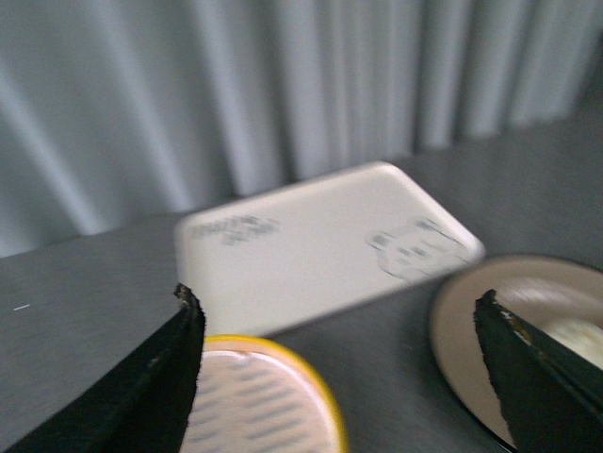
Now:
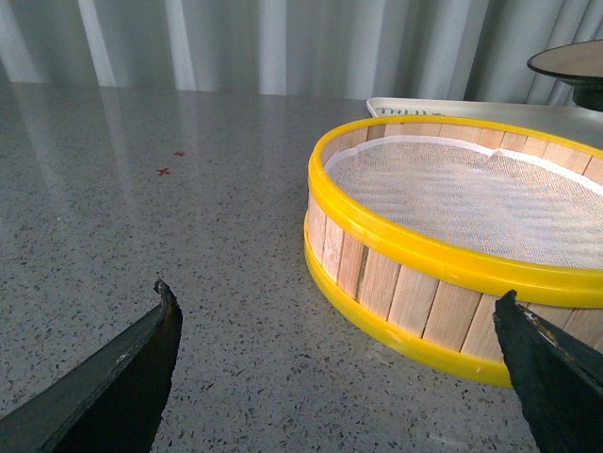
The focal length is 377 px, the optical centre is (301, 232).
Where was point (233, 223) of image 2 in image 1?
out of view
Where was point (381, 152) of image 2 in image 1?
hidden
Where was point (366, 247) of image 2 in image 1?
out of view
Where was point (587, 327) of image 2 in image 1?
out of view
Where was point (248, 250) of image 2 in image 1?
out of view
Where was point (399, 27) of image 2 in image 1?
[194, 135]
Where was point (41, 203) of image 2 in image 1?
out of view
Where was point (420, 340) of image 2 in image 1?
out of view
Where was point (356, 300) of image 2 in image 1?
out of view
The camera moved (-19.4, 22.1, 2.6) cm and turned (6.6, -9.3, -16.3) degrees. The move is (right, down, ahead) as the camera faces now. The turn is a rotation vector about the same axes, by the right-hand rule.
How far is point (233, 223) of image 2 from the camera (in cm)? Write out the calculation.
Match in image 1: out of view, so can't triangulate
Estimated depth: about 29.5 cm
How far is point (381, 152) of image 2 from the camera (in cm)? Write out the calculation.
Match in image 1: hidden, so can't triangulate
Estimated depth: about 32.4 cm
